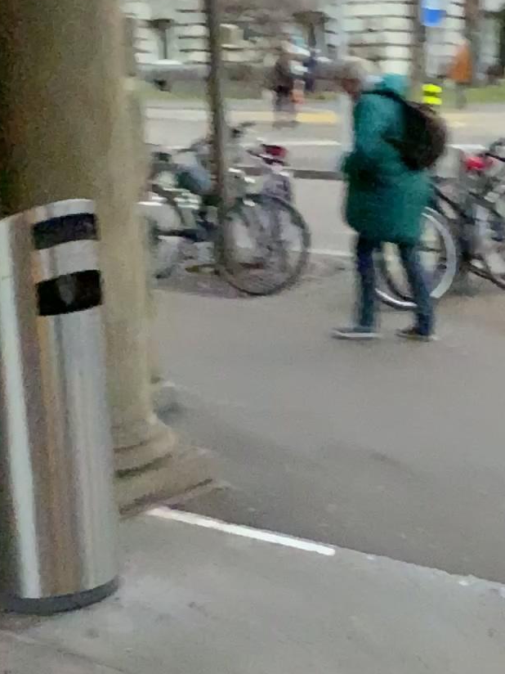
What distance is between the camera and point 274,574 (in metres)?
3.54

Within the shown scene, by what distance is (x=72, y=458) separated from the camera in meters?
3.39

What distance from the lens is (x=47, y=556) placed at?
3397 mm

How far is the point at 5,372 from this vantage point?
10.8 ft

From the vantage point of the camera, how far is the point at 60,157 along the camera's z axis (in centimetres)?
398
